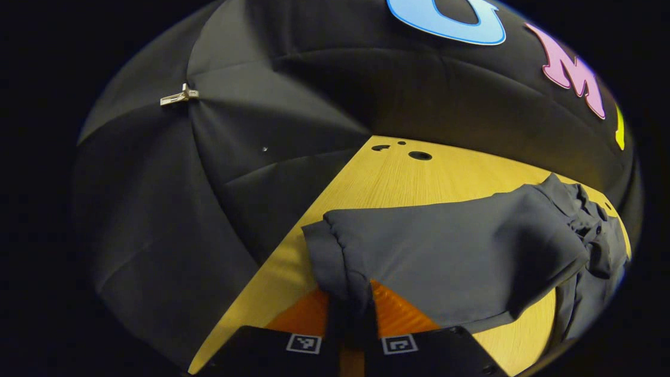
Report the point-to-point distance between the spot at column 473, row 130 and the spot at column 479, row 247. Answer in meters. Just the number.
0.40

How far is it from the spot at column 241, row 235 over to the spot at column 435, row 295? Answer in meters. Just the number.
0.49

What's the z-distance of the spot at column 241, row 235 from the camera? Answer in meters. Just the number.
0.47

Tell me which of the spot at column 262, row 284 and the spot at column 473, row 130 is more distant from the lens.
spot at column 473, row 130

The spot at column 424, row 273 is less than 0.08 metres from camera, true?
No

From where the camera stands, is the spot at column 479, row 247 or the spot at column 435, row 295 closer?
spot at column 435, row 295

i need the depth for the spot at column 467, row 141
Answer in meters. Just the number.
0.42

